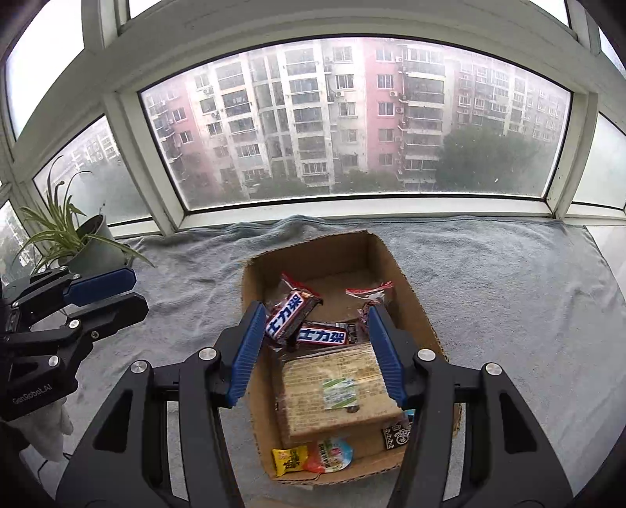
**Question:** Distance of point (432, 178) from the lens?
a. 393 millimetres b. 203 millimetres
**Answer:** a

**Question:** What is the true 3D distance from point (412, 201) to point (432, 178)?
a. 120 millimetres b. 241 millimetres c. 60 millimetres
**Answer:** c

**Question:** Point (191, 192) and point (403, 143): distance?
a. 411 millimetres b. 1719 millimetres c. 840 millimetres
**Answer:** a

**Question:** Note to self: check how much farther point (162, 292) is from the camera than point (168, 387).
a. 565 millimetres b. 288 millimetres
**Answer:** b

**Question:** Nearer to camera: point (354, 410), or point (191, 192)?
a. point (354, 410) b. point (191, 192)
**Answer:** a

**Question:** For this image, determine the depth of point (412, 201).
a. 230 millimetres b. 413 millimetres c. 739 millimetres
**Answer:** b

**Question:** I'm checking: point (403, 143) further than 570 millimetres from the camera?
a. No b. Yes
**Answer:** a

